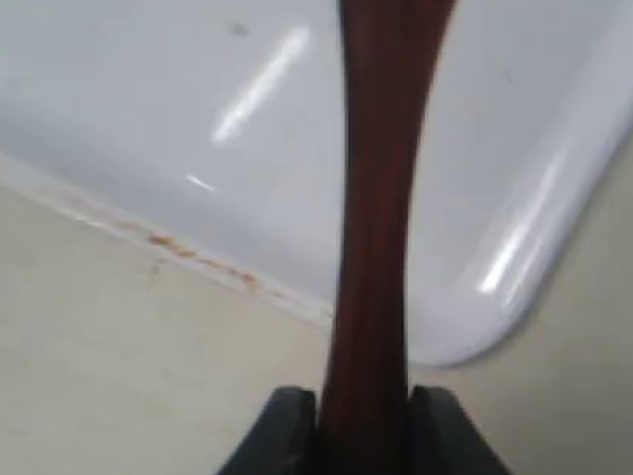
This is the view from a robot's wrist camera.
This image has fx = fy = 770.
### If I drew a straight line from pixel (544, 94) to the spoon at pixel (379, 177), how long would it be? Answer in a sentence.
A straight line from pixel (544, 94) to the spoon at pixel (379, 177) would be 154 millimetres long.

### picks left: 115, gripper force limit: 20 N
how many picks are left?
115 picks

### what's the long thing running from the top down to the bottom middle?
It looks like the handle of a wooden utensil, maybe a spoon.

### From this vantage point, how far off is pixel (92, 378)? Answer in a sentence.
The distance between the lens and pixel (92, 378) is 204 millimetres.

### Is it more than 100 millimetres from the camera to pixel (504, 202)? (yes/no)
yes

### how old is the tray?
can't tell from the photo

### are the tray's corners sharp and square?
No, the corner in view is rounded.

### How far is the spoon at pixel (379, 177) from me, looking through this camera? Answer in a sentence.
Seen from the camera, the spoon at pixel (379, 177) lies at a depth of 92 millimetres.

